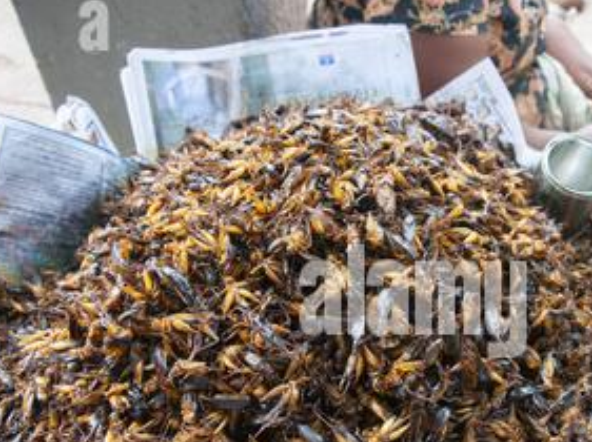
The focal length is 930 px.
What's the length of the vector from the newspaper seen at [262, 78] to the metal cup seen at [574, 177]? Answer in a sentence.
Measured point to point, the newspaper seen at [262, 78] and the metal cup seen at [574, 177] are 12.6 inches apart.

